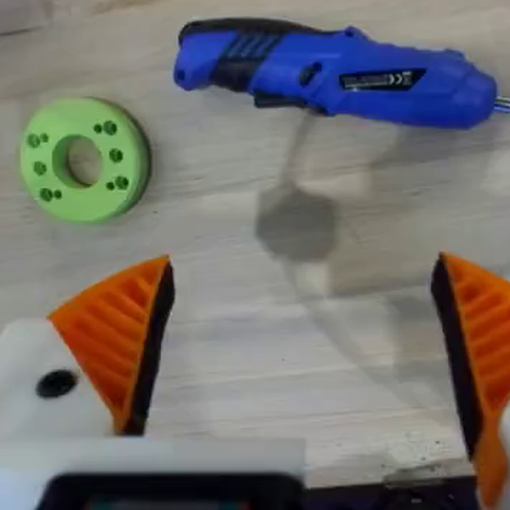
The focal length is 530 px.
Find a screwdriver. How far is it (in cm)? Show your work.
Position in the image: (329, 76)
Endpoints: (178, 52), (496, 90)
Apparent size = √((496 - 178)² + (90 - 52)²) = 320 px
Physical size ≈ 19.8 cm
Depth = focal length · physical size / apparent size = 530 · 19.8 / 320 = 32.8 cm
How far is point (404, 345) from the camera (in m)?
0.390
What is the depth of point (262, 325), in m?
0.399
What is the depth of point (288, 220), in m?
0.382
